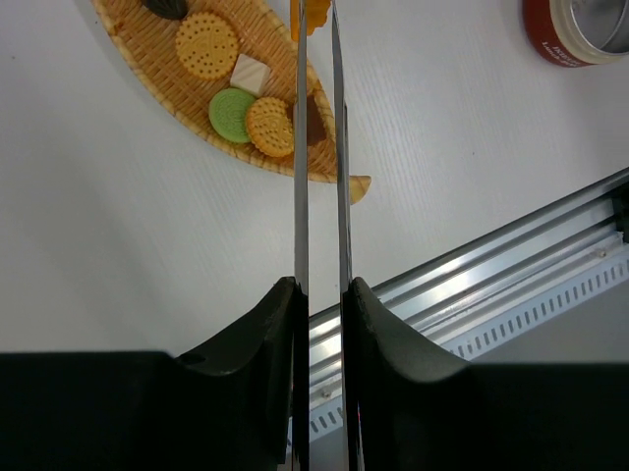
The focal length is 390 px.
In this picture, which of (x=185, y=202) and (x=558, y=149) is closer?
(x=185, y=202)

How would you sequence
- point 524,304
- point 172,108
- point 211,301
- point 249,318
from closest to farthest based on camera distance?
point 249,318 < point 172,108 < point 211,301 < point 524,304

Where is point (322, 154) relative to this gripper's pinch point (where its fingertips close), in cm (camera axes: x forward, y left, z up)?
(16.5, -0.2, 8.6)

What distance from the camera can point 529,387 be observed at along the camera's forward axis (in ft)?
0.106

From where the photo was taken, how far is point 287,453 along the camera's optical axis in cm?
7.9

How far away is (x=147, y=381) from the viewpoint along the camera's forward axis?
0.033 m

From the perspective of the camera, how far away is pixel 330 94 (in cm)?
33.7

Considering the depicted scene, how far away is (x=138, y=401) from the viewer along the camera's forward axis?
32mm

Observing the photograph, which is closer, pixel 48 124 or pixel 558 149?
pixel 48 124

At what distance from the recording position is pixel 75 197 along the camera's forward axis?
317mm

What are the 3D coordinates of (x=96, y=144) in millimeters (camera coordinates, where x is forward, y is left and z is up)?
(310, 181, 74)

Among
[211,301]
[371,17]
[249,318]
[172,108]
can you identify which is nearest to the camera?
[249,318]

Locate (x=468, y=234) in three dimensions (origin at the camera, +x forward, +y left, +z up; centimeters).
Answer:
(40.2, -15.6, 0.2)

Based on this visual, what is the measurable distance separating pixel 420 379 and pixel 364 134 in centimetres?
33.6

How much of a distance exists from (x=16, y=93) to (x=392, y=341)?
0.349 meters

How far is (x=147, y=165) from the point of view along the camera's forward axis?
1.055 feet

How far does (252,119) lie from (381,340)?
24.6cm

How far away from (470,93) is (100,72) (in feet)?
1.053

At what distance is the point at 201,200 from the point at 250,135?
79mm

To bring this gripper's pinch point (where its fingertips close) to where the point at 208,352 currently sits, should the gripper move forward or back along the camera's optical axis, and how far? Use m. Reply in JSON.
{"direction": "back", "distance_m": 0.072}

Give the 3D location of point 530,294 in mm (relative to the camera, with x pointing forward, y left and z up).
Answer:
(437, -242, -68)

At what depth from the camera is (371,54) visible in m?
0.335

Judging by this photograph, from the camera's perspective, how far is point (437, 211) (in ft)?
1.270

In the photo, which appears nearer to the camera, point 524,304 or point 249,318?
point 249,318

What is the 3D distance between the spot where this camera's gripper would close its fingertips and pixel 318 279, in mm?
232

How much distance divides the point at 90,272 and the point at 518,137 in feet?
1.396

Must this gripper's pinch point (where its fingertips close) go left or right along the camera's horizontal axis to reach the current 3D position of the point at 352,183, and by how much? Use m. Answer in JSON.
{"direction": "right", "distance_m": 0.026}
